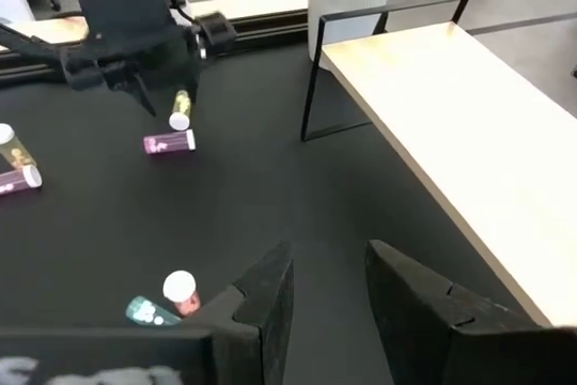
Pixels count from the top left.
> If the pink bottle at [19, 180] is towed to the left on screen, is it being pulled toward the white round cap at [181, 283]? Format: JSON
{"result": "no"}
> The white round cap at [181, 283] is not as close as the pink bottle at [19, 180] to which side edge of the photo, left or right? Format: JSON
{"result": "left"}
